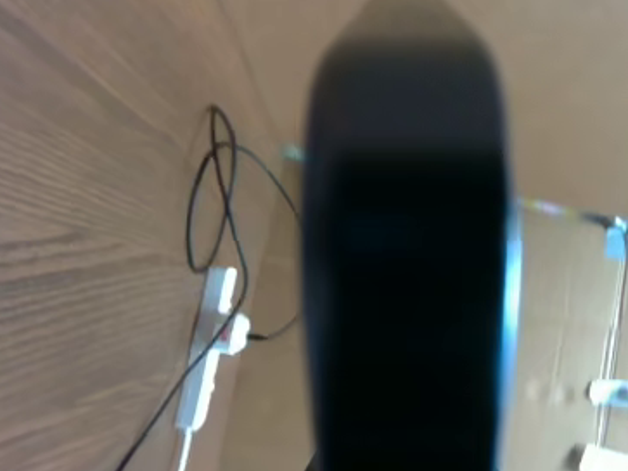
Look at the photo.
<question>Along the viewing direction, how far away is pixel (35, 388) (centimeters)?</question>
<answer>Around 38.5 centimeters.</answer>
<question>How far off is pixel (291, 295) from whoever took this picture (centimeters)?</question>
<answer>Around 116.3 centimeters.</answer>
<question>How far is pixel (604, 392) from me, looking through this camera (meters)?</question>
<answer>Around 1.102 meters.</answer>
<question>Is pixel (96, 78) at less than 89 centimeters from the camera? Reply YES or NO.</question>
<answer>YES.</answer>
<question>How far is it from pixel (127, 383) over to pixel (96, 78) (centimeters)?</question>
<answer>Around 28.9 centimeters.</answer>
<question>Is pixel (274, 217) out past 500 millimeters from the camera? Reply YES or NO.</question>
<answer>YES.</answer>
